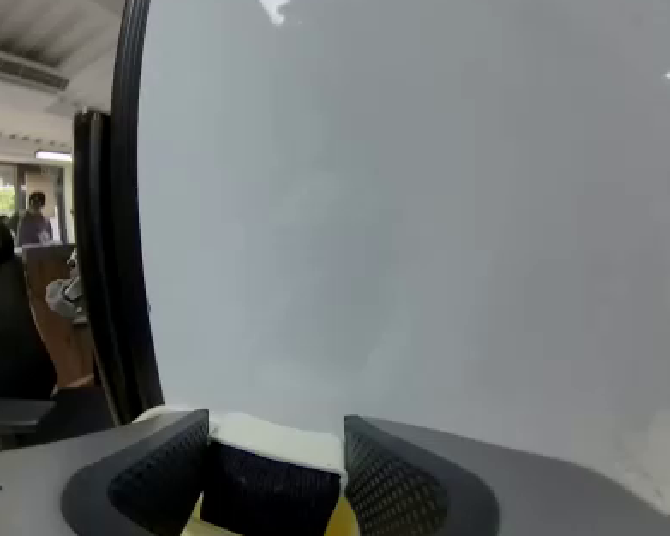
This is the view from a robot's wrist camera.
- is there a black eraser here
Reply YES or NO.
= YES.
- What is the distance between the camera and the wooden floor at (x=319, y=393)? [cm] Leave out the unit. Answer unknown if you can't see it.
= unknown
- What distance separates the surface at (x=201, y=119) from the camera? [cm] Leave out the unit.
= 9.7
- So how far away from us is the surface at (x=365, y=357) in this picture? [cm] Leave out the unit.
= 10.5
